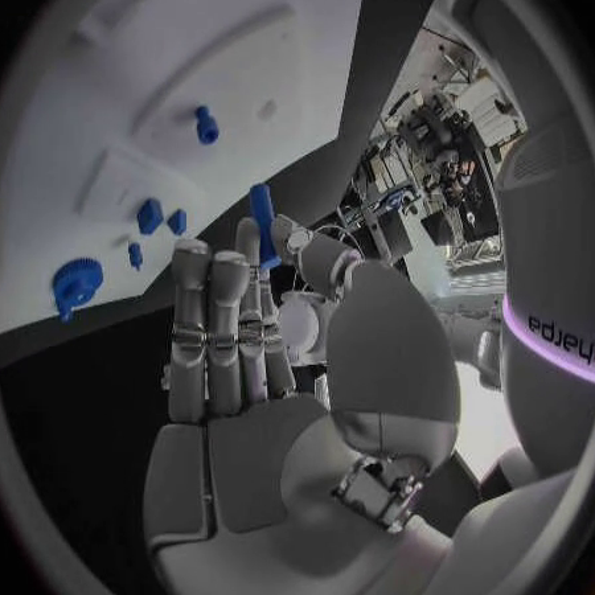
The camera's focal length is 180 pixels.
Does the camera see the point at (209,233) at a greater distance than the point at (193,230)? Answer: Yes
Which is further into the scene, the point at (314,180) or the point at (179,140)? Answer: the point at (314,180)
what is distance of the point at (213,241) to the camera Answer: The depth is 11.1 inches.
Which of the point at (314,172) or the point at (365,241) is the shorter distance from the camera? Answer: The closer one is the point at (314,172).
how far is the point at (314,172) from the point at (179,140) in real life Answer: I get 8.7 inches.
